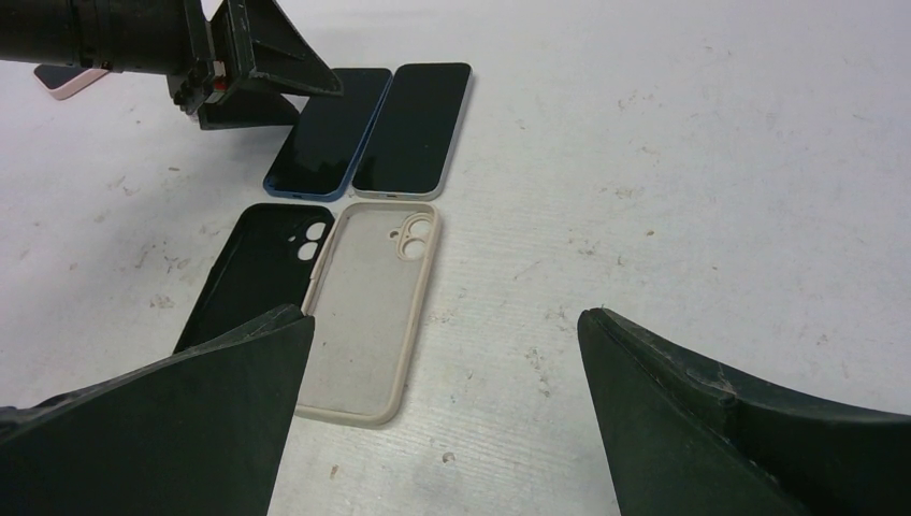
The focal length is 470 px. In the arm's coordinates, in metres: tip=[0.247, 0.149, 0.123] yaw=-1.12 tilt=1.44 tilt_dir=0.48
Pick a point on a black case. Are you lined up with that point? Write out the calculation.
Black case: at (257, 280)
Going straight down, the gripper lands at: (485, 413)
Offset right in the image: about -0.155 m
Offset up in the image: about 0.095 m
Image right, in the arm's axes = (cos(yaw), sin(yaw)) = (cos(-1.12), sin(-1.12)) = (0.436, -0.900)
Image up, in the arm's axes = (-sin(yaw), cos(yaw)) = (0.900, 0.436)
Move = offset right * image right + offset up * image up = -0.155 * (0.436, -0.900) + 0.095 * (0.900, 0.436) = (0.018, 0.181) m
Goal = tip + move = (0.247, 0.149) + (0.018, 0.181) = (0.265, 0.330) m
Length of the move = sqrt(0.018^2 + 0.181^2) = 0.182 m
Lined up (within 0.02 m)? 0.182 >= 0.02, so no
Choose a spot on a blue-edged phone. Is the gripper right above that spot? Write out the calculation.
Blue-edged phone: at (314, 166)
Going straight down, the gripper lands at: (485, 413)
Offset right in the image: about -0.130 m
Offset up in the image: about 0.196 m
Image right, in the arm's axes = (cos(yaw), sin(yaw)) = (cos(-1.12), sin(-1.12)) = (0.436, -0.900)
Image up, in the arm's axes = (-sin(yaw), cos(yaw)) = (0.900, 0.436)
Move = offset right * image right + offset up * image up = -0.130 * (0.436, -0.900) + 0.196 * (0.900, 0.436) = (0.120, 0.202) m
Goal = tip + move = (0.247, 0.149) + (0.120, 0.202) = (0.367, 0.351) m
Length of the move = sqrt(0.120^2 + 0.202^2) = 0.235 m
Lined up (within 0.02 m)? 0.235 >= 0.02, so no
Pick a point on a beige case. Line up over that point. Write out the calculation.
Beige case: at (371, 273)
Going straight down, the gripper lands at: (485, 413)
Offset right in the image: about -0.072 m
Offset up in the image: about 0.094 m
Image right, in the arm's axes = (cos(yaw), sin(yaw)) = (cos(-1.12), sin(-1.12)) = (0.436, -0.900)
Image up, in the arm's axes = (-sin(yaw), cos(yaw)) = (0.900, 0.436)
Move = offset right * image right + offset up * image up = -0.072 * (0.436, -0.900) + 0.094 * (0.900, 0.436) = (0.053, 0.106) m
Goal = tip + move = (0.247, 0.149) + (0.053, 0.106) = (0.300, 0.255) m
Length of the move = sqrt(0.053^2 + 0.106^2) = 0.119 m
Lined up to begin with (within 0.02 m)? 0.119 >= 0.02, so no
